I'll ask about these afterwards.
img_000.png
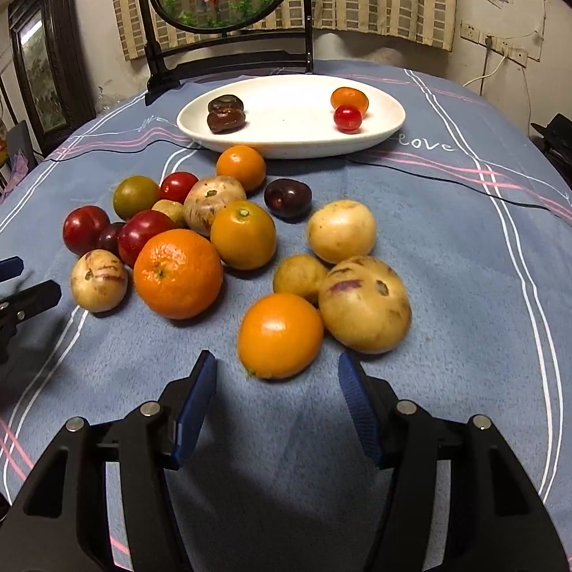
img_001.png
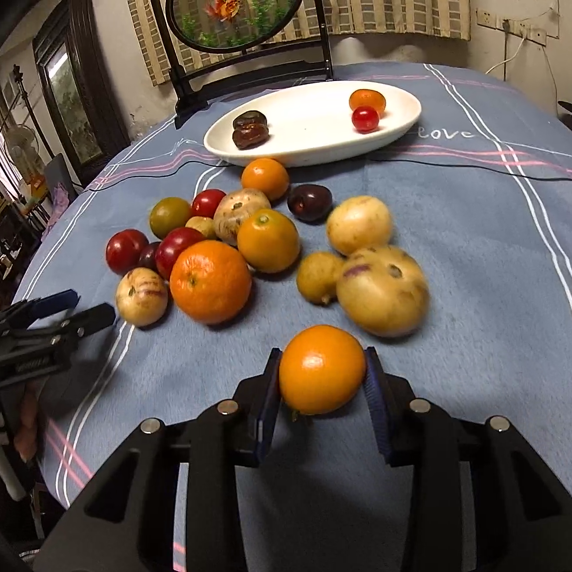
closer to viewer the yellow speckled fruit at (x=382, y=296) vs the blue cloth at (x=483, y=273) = yellow speckled fruit
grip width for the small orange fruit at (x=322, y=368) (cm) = 3
